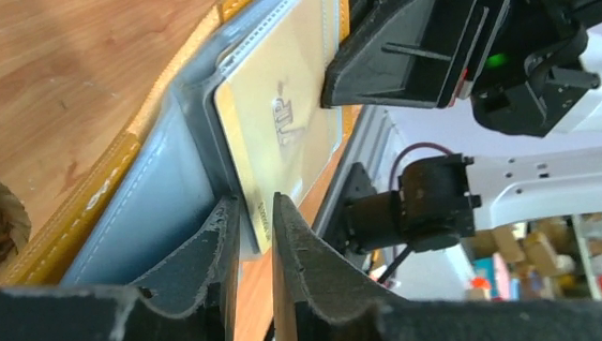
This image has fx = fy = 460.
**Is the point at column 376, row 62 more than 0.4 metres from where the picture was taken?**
No

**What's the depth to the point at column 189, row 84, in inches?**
4.1 inches

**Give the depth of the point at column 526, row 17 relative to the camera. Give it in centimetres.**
30.2 centimetres

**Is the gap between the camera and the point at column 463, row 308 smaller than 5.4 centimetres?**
Yes

